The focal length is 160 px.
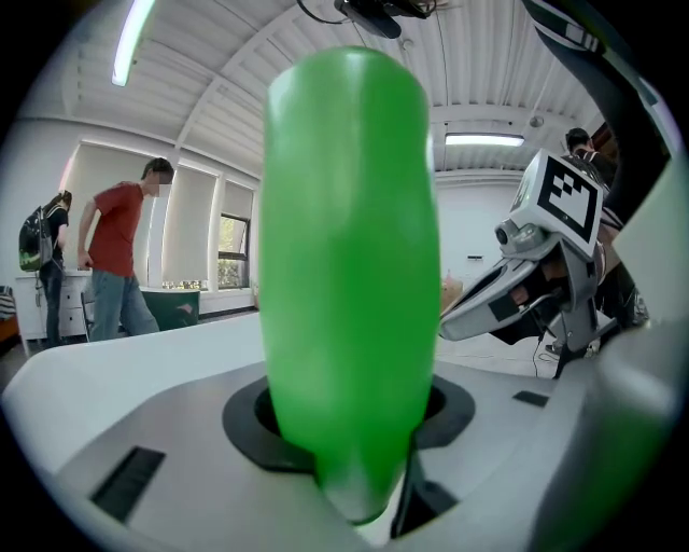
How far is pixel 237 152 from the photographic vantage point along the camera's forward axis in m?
2.17

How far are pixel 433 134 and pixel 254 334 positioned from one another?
319.6cm

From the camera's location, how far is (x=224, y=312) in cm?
245.5

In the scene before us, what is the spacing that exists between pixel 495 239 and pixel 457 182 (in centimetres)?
131.4

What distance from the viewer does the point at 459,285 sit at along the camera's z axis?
2045 millimetres

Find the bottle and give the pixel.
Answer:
(350, 270)

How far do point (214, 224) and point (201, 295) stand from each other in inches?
48.79

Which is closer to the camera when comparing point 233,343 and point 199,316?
point 233,343

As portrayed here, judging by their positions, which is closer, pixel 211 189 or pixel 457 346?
pixel 457 346

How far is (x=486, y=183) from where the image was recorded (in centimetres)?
229.8

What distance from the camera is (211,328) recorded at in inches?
19.54

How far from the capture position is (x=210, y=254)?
7.605 feet

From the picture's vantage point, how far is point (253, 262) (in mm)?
3093

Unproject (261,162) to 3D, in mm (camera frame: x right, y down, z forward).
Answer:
(-1639, -2189, 2579)

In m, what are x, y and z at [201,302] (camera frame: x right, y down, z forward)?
(-2.334, 0.451, 2.119)

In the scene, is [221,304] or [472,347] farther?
[221,304]

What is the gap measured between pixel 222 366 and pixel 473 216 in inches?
151.05

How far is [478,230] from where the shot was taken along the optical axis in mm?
2510
